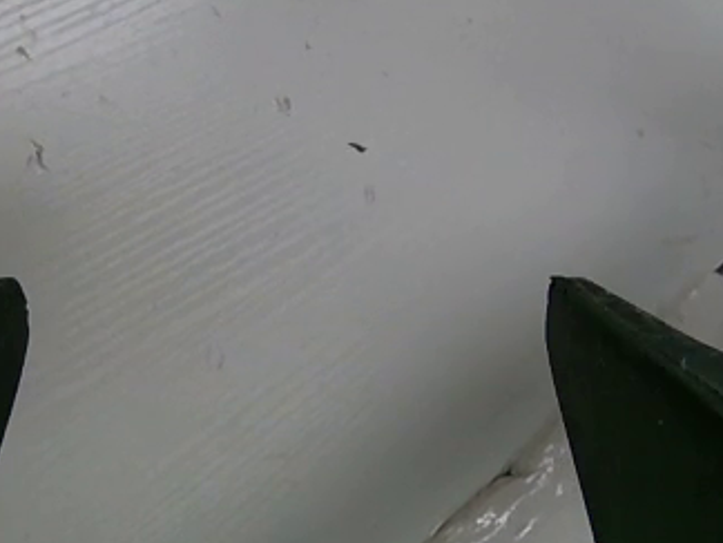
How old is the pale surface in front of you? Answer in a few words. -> Can't tell from the photo.
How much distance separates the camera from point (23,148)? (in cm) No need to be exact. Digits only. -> 27
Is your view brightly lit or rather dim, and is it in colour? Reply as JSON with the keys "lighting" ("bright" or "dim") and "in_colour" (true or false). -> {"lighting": "dim", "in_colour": true}
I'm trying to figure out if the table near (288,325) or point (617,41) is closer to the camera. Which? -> table near (288,325)
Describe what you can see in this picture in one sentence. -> Two dark gripper fingers reach in from the left and right over a pale grey-white surface with faint ridges and scattered dark marks, with something shiny and pale at the lower right.
